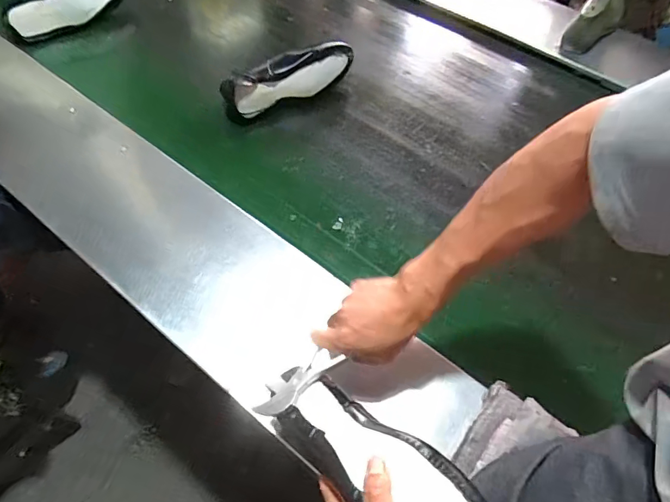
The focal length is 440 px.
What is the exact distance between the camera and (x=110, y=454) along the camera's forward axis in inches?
48.11

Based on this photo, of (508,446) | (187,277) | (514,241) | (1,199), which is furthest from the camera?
(1,199)

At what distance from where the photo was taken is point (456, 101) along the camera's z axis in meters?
0.930

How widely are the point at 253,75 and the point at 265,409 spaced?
0.626 meters

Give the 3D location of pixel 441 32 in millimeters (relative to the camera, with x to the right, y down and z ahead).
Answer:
(252, -518, 1032)

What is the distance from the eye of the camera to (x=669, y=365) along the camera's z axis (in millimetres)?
357

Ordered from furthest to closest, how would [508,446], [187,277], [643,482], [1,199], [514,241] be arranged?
1. [1,199]
2. [187,277]
3. [508,446]
4. [514,241]
5. [643,482]

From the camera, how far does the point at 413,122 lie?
2.893 ft

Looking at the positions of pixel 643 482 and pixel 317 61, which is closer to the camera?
pixel 643 482

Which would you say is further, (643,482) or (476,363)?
(476,363)

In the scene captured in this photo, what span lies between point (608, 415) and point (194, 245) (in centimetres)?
63.4

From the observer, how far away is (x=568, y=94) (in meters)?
0.948

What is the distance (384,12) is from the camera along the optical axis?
1085 millimetres

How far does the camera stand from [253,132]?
843 millimetres

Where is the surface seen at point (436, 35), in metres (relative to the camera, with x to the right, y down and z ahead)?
(0.240, -0.511, 1.028)

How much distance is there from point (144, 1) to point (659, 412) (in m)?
1.308

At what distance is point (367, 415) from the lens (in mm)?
465

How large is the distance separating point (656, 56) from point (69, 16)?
1.358m

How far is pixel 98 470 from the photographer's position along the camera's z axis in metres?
1.185

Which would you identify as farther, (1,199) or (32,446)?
(32,446)

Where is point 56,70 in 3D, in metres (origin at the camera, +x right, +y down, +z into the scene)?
(-0.683, -0.442, 1.067)

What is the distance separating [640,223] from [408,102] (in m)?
0.681

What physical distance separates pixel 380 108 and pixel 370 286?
1.685ft
